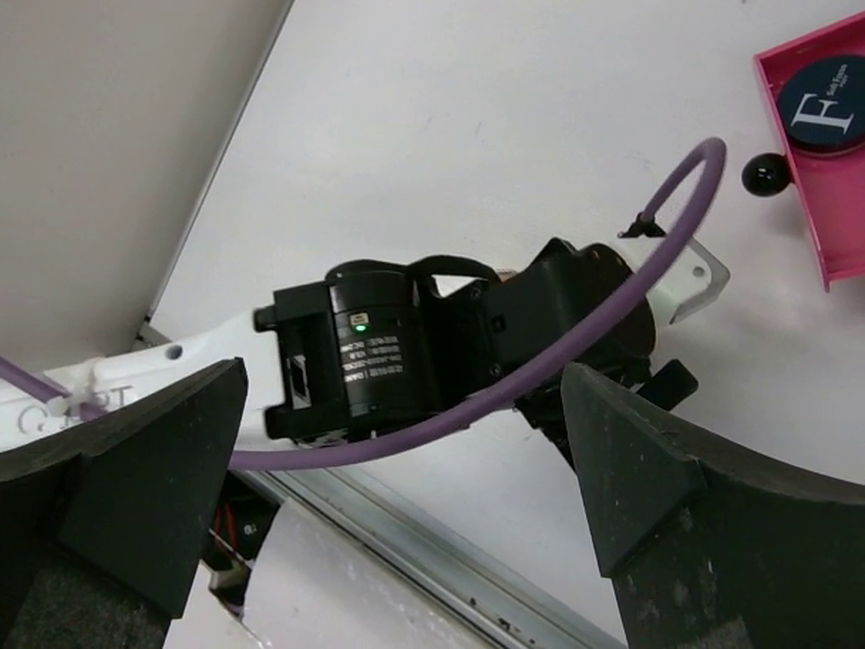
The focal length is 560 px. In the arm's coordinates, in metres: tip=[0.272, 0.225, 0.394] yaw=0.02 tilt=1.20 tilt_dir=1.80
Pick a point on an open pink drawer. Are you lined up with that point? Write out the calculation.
Open pink drawer: at (844, 236)
Where the gripper would land if it went straight down: (629, 437)
Gap right in the image ≈ 0.159 m
Gap up in the image ≈ 0.122 m
Image right, in the arm's axes = (cos(yaw), sin(yaw)) = (cos(0.02), sin(0.02)) = (1.000, 0.020)
Image up, in the arm's axes = (-sin(yaw), cos(yaw)) = (-0.020, 1.000)
Move = gap right × image right + gap up × image up = 0.159 × (1.000, 0.020) + 0.122 × (-0.020, 1.000) = (0.157, 0.125) m
New position = tip + move = (0.272, 0.225) + (0.157, 0.125) = (0.429, 0.350) m
Length of the move = √(0.157² + 0.125²) = 0.201 m
Lined up (within 0.02 m)? 0.201 ≥ 0.02, so no
